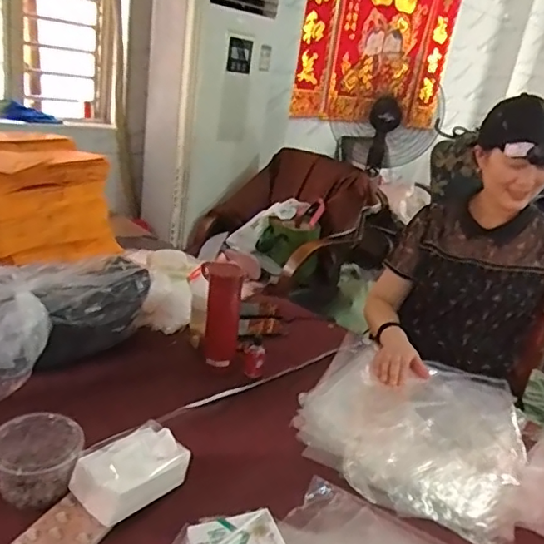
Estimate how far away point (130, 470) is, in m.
0.699
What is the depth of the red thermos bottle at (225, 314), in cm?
103.4
